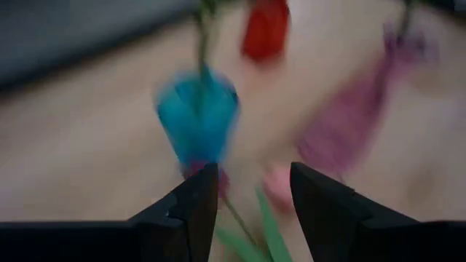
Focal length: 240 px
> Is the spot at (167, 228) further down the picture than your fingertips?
yes
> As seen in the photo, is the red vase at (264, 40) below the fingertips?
no
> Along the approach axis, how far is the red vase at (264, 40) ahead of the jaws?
~24.4 centimetres
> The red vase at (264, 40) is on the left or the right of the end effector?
right
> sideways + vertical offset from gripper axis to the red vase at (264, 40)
right 2.9 centimetres / up 6.5 centimetres
